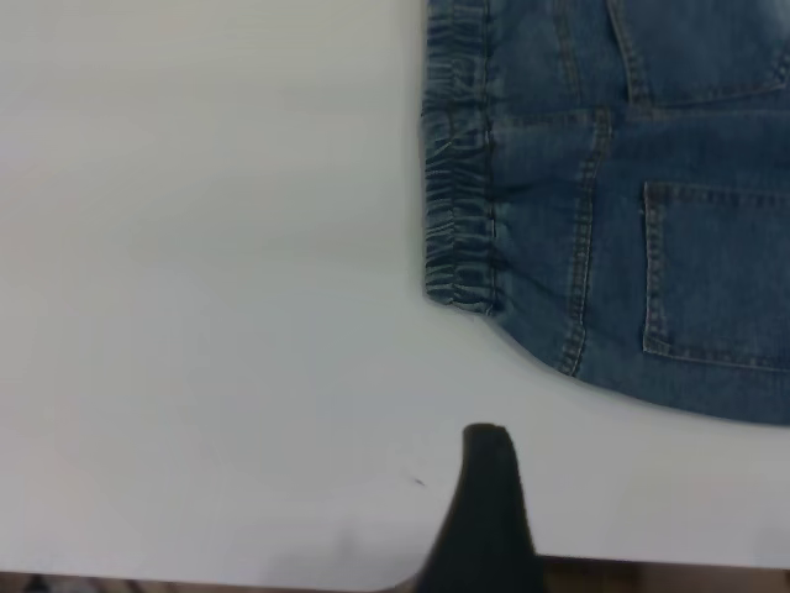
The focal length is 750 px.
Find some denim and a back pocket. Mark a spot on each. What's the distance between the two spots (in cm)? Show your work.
Denim: at (607, 138), depth ≈ 49.6 cm
Back pocket: at (717, 241), depth ≈ 49.0 cm
Gap across the image ≈ 9.6 cm
Depth gap = 49.6 − 49.0 = 0.6 cm
Total distance = √(gap across the image² + depth gap²) = √(9.6² + 0.6²) = 9.6 cm
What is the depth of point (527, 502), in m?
0.442
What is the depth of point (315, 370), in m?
0.468
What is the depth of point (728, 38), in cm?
53.4
